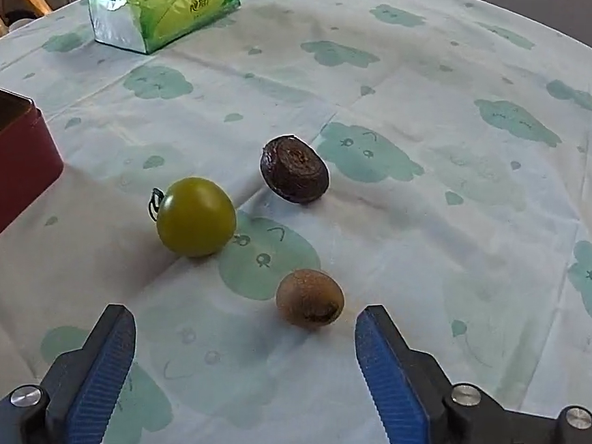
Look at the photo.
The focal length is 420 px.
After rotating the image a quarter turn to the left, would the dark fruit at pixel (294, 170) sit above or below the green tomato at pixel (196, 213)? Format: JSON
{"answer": "above"}

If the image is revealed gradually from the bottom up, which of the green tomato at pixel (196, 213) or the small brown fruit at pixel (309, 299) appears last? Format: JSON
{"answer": "the green tomato"}

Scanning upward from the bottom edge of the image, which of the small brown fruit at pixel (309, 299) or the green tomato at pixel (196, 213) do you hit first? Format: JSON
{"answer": "the small brown fruit"}

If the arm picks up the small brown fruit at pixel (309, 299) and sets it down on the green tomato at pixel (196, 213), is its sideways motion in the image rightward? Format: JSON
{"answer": "no"}

